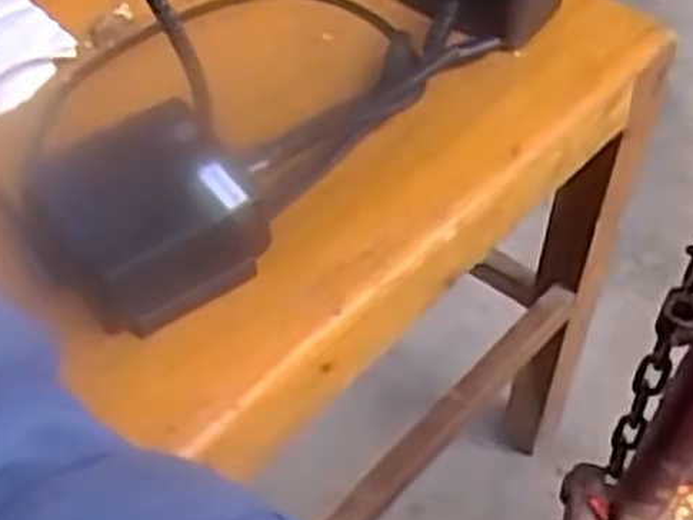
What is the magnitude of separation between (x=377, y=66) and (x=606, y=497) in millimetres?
248

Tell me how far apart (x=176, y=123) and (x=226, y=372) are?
0.109 m

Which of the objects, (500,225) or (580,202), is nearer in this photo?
(500,225)

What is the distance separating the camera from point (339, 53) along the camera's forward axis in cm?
54.5

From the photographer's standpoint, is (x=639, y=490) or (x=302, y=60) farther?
(x=302, y=60)

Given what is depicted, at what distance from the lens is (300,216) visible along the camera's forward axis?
47.0cm

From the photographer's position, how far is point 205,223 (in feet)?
1.396

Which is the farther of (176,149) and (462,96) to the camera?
(462,96)

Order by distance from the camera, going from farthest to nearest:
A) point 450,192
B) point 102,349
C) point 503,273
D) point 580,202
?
point 503,273 > point 580,202 > point 450,192 > point 102,349

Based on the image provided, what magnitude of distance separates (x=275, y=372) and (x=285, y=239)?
0.217 feet

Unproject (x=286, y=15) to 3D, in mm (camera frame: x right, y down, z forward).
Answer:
(-33, -134, 565)

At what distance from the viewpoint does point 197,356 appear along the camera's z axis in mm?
427

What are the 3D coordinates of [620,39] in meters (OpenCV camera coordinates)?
(0.143, -0.115, 0.536)

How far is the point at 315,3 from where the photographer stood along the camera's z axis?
0.567m

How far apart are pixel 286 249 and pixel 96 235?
8.2cm

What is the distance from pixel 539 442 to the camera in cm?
86.2

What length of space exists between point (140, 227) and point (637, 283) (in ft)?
2.156

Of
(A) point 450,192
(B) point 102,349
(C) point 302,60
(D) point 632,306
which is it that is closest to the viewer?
(B) point 102,349

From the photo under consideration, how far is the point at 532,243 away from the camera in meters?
0.985

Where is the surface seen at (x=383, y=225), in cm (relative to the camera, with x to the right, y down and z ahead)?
(1.7, -1.6, 47.1)

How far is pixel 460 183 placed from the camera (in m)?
0.487

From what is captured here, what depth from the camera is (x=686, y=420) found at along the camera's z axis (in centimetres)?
33.0

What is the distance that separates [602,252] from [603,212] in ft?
0.158
